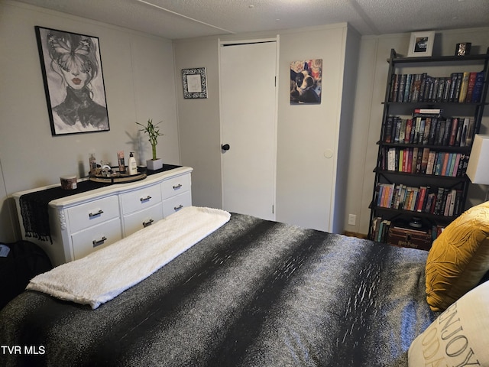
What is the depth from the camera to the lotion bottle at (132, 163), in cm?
285.9
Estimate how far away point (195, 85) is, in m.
3.639
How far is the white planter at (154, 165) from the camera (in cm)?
319.9
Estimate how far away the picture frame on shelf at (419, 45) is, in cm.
286.7
